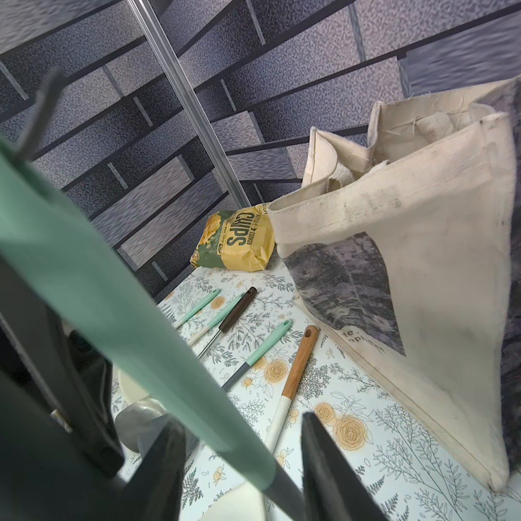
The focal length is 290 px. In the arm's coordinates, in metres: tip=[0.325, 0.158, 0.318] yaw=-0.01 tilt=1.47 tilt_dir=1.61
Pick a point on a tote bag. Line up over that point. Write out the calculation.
Tote bag: pixel (450, 270)
Where the gripper would land: below the picture
Gap right in the picture ≈ 0.133 m
Gap up in the picture ≈ 0.141 m
Picture right, in the arm's axes = (cos(yaw), sin(yaw)) = (cos(-0.01), sin(-0.01)) = (1.000, -0.010)
Picture up, in the arm's axes = (-sin(yaw), cos(yaw)) = (0.010, 1.000)
Move = gap right * picture right + gap up * picture up = 0.133 * (1.000, -0.010) + 0.141 * (0.010, 1.000) = (0.134, 0.140) m
Goal = tip + move = (0.325, 0.158) + (0.134, 0.140) = (0.459, 0.298) m
Distance to move = sqrt(0.134^2 + 0.140^2) = 0.194 m
Lined up to begin with (within 0.02 m)? 0.194 >= 0.02, so no
